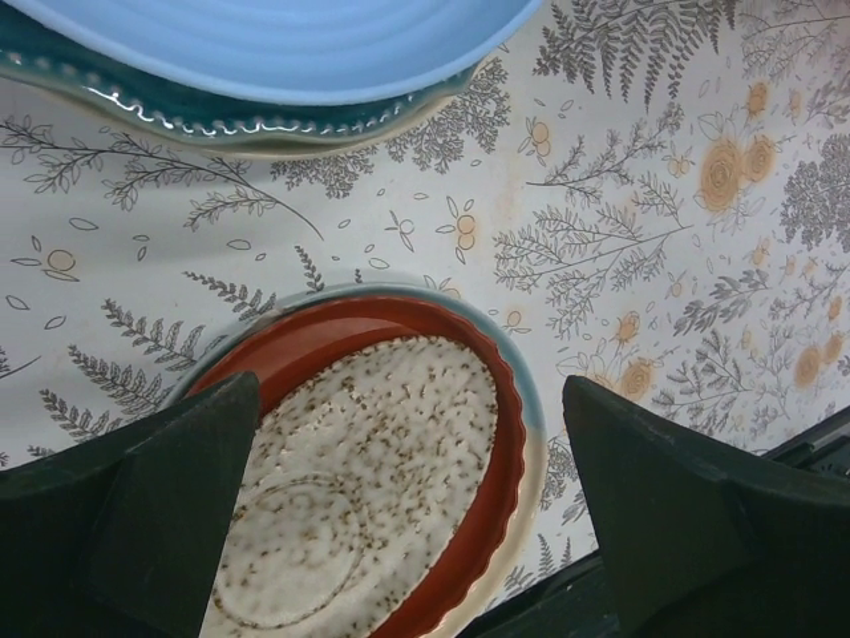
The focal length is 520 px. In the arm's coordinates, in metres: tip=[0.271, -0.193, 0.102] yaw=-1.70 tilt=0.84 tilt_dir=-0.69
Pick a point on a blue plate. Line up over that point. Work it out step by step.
Blue plate: at (267, 40)
Going straight down, the gripper lands at: (325, 340)
Error right in the image: about -0.032 m
Error up in the image: about 0.091 m
Image right, in the arm's axes = (cos(yaw), sin(yaw)) = (cos(-1.70), sin(-1.70)) = (-0.129, -0.992)
Image up, in the arm's axes = (-sin(yaw), cos(yaw)) = (0.992, -0.129)
Move = error right * image right + error up * image up = -0.032 * (-0.129, -0.992) + 0.091 * (0.992, -0.129) = (0.094, 0.020) m
Target = tip + move = (0.271, -0.193) + (0.094, 0.020) = (0.365, -0.173) m
Distance to move = sqrt(0.094^2 + 0.020^2) = 0.096 m
Lined up before the move (within 0.02 m)? 0.096 >= 0.02, so no
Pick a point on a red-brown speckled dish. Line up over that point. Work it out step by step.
Red-brown speckled dish: at (373, 480)
Going straight down, the gripper lands at: (325, 340)
Error right in the image: about 0.021 m
Error up in the image: about -0.067 m
Image right, in the arm's axes = (cos(yaw), sin(yaw)) = (cos(-1.70), sin(-1.70)) = (-0.129, -0.992)
Image up, in the arm's axes = (-sin(yaw), cos(yaw)) = (0.992, -0.129)
Move = error right * image right + error up * image up = 0.021 * (-0.129, -0.992) + (-0.067) * (0.992, -0.129) = (-0.069, -0.012) m
Target = tip + move = (0.271, -0.193) + (-0.069, -0.012) = (0.202, -0.205) m
Distance to move = sqrt((-0.069)^2 + (-0.012)^2) = 0.070 m
Lined up before the move (within 0.02 m)? 0.070 >= 0.02, so no
